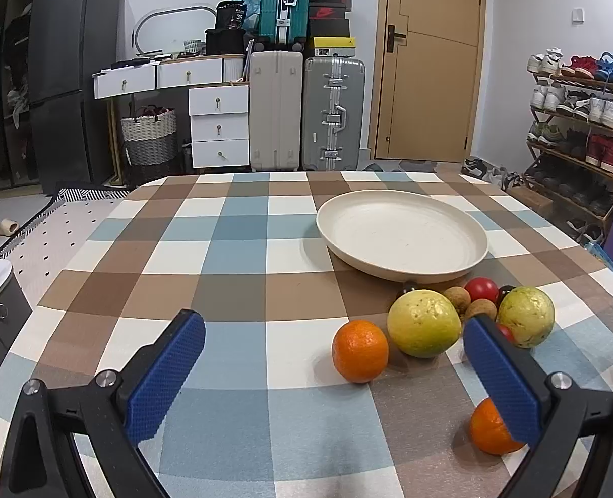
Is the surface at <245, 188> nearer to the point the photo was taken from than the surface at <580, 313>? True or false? false
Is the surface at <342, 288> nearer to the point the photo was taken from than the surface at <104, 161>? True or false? true
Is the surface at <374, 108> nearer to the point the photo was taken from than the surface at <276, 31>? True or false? false
